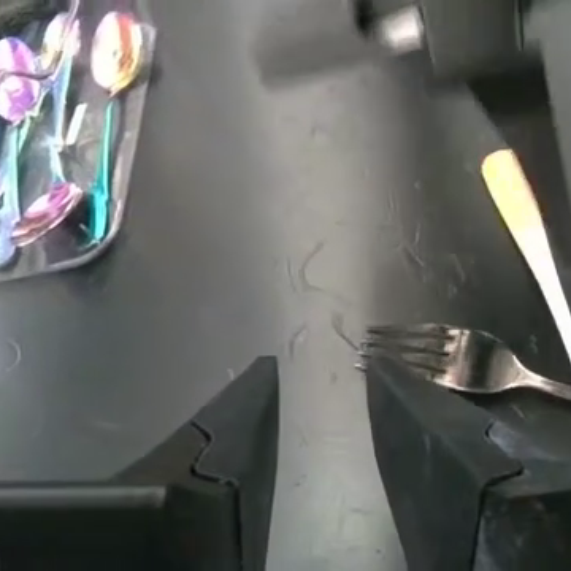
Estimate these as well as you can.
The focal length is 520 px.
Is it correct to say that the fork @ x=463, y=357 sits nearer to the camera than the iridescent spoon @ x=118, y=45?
Yes
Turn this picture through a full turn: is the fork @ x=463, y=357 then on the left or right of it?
Right
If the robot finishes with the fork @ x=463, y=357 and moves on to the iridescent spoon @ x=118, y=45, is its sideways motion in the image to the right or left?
Left
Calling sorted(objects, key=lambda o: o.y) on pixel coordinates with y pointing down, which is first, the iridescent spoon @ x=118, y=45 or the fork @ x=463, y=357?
The iridescent spoon
